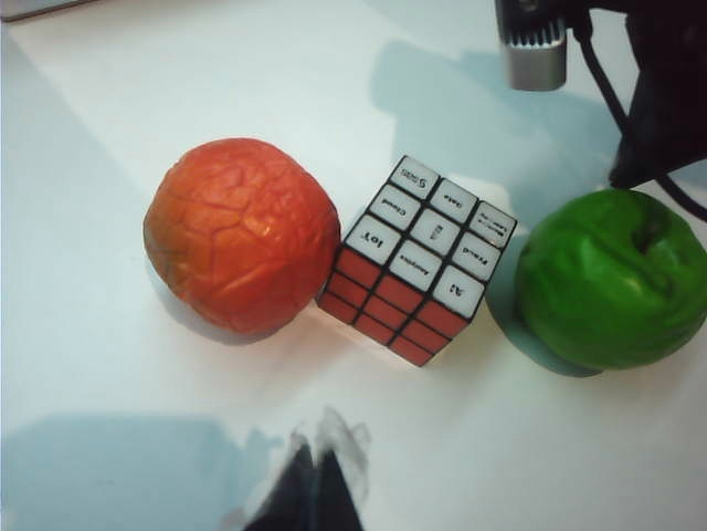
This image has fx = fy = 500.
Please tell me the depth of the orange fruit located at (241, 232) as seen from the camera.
It's about 16.8 cm away.
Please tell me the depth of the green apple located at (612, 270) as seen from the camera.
It's about 19.3 cm away.
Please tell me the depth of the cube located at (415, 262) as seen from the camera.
It's about 19.2 cm away.
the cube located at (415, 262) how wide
I'd say 5.6 cm.
